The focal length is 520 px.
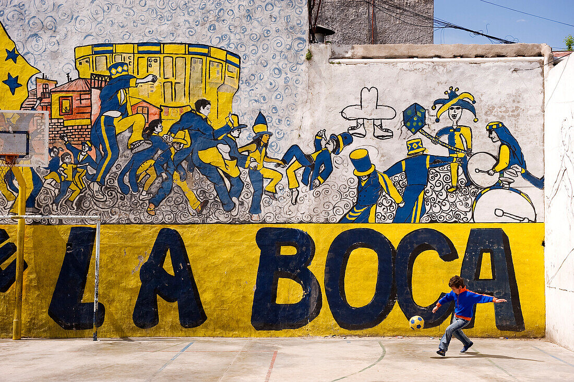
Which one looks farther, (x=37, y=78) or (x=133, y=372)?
(x=37, y=78)

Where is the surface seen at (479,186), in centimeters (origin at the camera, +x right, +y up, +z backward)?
(334, 9, -912)

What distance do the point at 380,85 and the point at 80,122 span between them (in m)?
5.38

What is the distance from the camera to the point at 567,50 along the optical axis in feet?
31.2

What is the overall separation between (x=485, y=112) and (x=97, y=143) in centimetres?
685

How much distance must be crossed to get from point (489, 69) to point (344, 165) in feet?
10.1

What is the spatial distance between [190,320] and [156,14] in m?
5.46

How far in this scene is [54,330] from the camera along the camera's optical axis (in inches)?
356

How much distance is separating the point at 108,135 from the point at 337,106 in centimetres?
409

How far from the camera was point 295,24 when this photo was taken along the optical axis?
939 cm

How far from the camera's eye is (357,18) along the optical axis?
17609 mm

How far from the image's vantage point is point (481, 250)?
9.00 meters

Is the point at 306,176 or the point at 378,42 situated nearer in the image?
the point at 306,176

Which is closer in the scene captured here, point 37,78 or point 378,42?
point 37,78

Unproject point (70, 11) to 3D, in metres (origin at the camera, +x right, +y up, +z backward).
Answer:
(-3.91, 3.23, -9.45)

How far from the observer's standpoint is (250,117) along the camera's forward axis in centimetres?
932

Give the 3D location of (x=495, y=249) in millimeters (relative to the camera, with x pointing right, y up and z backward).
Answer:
(3582, -1006, -8992)

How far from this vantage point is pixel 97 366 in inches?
274

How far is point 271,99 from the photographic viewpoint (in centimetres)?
935

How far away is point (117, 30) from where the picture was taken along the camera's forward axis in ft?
30.8

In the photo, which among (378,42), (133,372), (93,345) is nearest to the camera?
(133,372)

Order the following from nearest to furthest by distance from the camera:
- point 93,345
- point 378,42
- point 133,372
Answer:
point 133,372 → point 93,345 → point 378,42

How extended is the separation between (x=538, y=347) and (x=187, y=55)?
25.0ft
